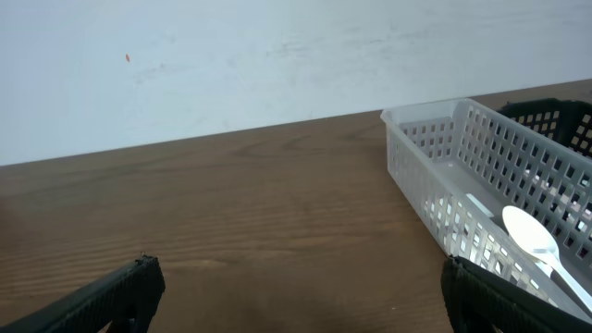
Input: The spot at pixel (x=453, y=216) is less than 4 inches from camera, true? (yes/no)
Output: No.
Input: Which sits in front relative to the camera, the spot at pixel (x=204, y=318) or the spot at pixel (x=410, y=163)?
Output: The spot at pixel (x=204, y=318).
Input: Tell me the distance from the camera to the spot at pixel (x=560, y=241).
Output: 11.3 inches.
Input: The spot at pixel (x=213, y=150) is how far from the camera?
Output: 21.6 inches.
